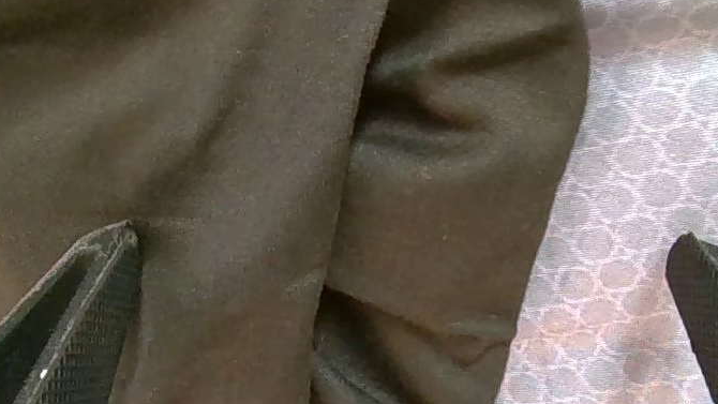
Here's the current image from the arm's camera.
depth reading for the garment at column 113, row 72: 130 millimeters
point column 251, row 358 distance from viewpoint: 134 millimeters
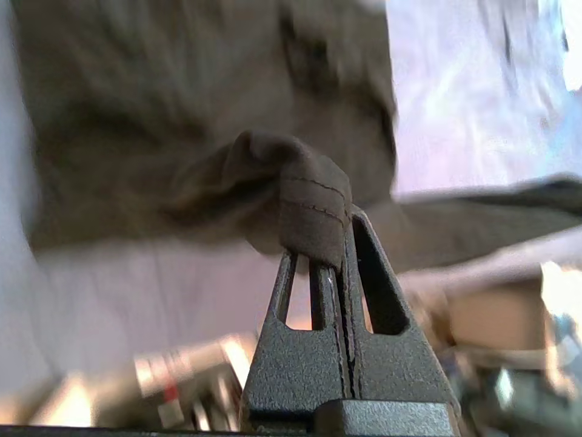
depth reading for point column 22, row 139: 323 millimeters
point column 365, row 65 distance from viewpoint: 536 millimeters
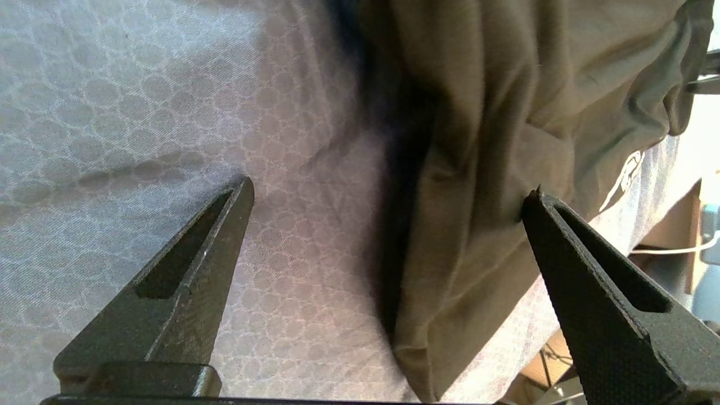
depth reading for point column 23, row 49: 82 millimeters
the sheet at column 140, row 112 distance from viewpoint: 98 millimeters
